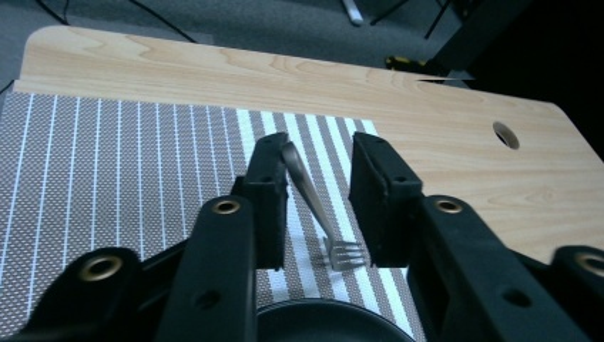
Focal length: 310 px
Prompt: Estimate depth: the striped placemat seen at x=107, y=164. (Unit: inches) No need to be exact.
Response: 8 in from the camera.

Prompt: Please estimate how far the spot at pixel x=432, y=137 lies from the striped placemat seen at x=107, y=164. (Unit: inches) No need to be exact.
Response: Looks like 13 in.

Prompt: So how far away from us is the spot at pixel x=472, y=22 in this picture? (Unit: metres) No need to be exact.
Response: The spot at pixel x=472, y=22 sits about 1.36 m away.

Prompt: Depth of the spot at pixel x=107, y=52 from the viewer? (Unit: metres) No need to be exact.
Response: Around 0.25 m.

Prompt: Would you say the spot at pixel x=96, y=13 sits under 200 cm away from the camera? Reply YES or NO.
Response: YES.

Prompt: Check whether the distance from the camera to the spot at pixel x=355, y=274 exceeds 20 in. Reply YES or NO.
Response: NO.

